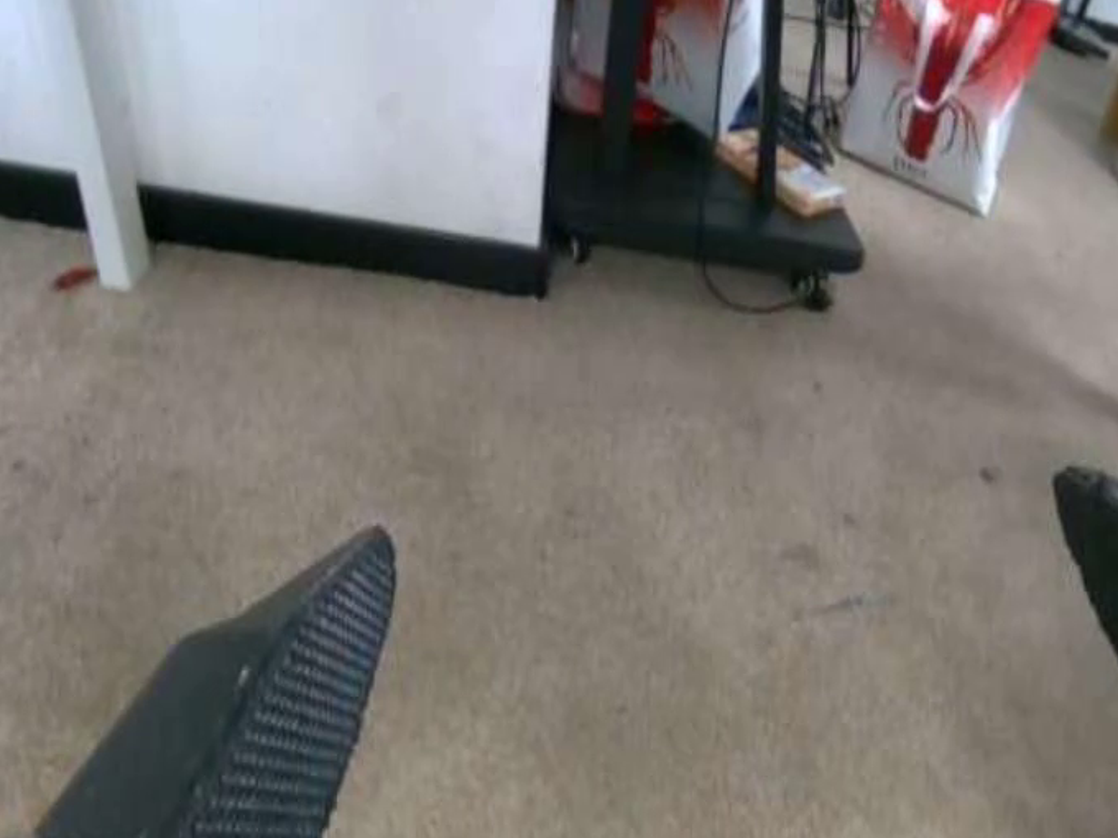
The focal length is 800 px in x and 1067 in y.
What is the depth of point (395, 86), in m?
0.838
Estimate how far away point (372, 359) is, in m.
0.819
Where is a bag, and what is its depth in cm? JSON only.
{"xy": [962, 22], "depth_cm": 133.4}
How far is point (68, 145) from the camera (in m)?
0.836
